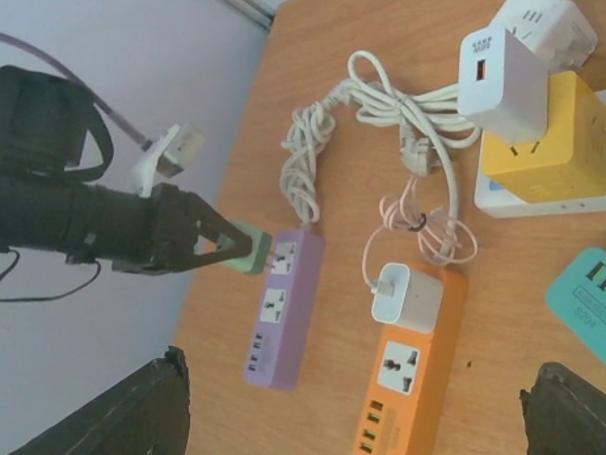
To move the view from the yellow cube adapter near column 563, row 165 over to the orange power strip near column 405, row 394, should the camera pan left or right?
left

Suppose the orange power strip near column 405, row 394 got nudged directly toward the yellow cube adapter near column 563, row 165. Would it move to the right or left in the image?
right

If the small white charger near column 408, row 295 must leave the photo by the nearest side, which way does it travel, right or left?
right

